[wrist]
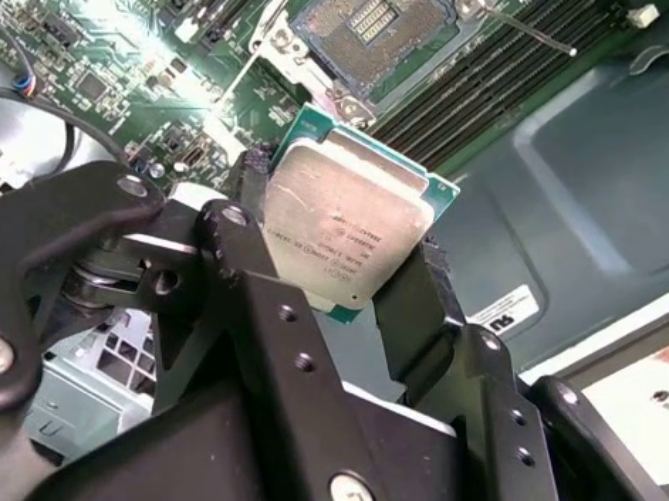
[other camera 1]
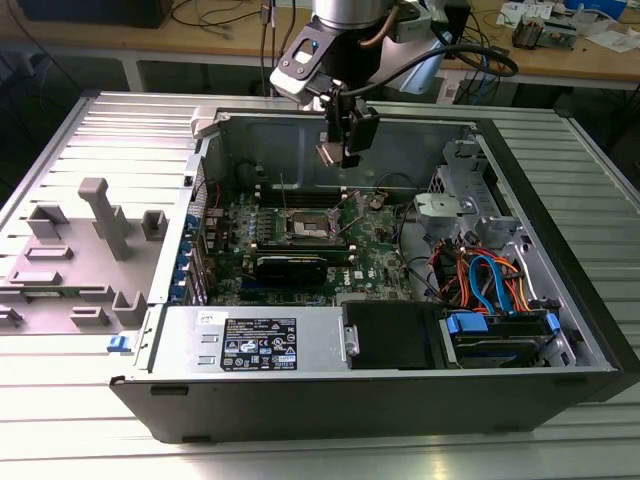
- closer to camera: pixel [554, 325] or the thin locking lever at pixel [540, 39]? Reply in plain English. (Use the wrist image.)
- The nearer one is pixel [554, 325].
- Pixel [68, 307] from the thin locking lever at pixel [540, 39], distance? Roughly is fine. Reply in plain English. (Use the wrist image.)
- The distance is about 25 centimeters.
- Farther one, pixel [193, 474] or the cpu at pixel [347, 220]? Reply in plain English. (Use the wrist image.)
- I think the cpu at pixel [347, 220].
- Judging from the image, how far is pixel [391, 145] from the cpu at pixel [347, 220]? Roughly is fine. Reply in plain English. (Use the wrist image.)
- That's roughly 16 centimeters.
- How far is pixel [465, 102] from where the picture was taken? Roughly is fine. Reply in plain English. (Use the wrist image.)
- Looks like 29 centimeters.
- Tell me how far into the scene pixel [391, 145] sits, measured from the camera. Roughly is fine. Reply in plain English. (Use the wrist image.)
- I'd estimate 30 centimeters.
